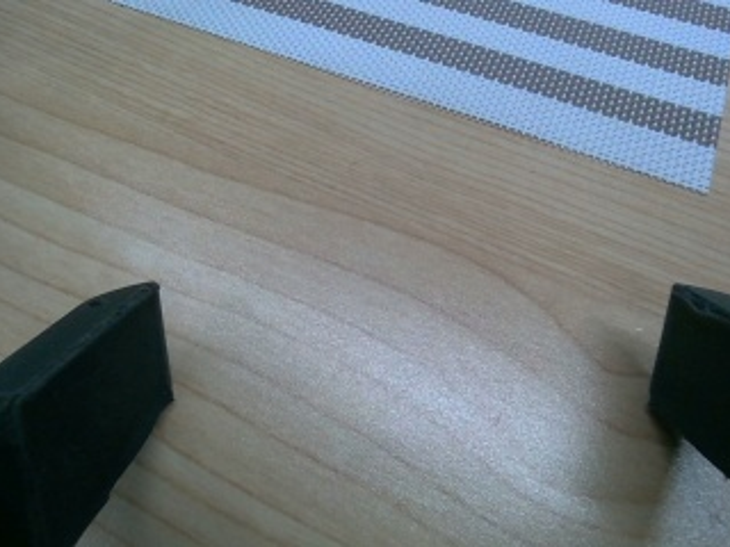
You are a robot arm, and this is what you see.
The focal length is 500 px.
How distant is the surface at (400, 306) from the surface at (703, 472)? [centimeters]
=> 6.4 centimeters
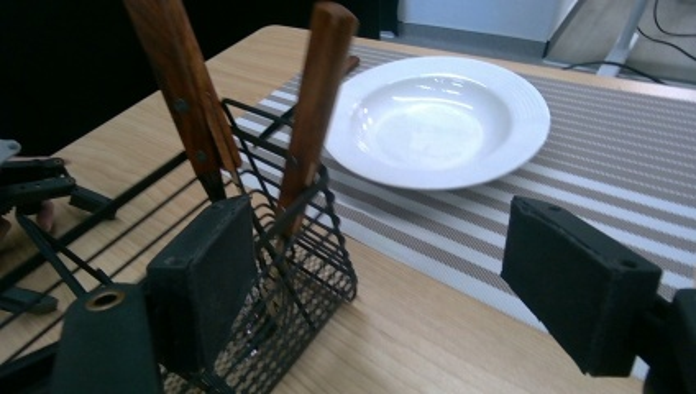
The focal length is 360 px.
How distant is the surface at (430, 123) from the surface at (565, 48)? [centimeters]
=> 171.7 centimeters
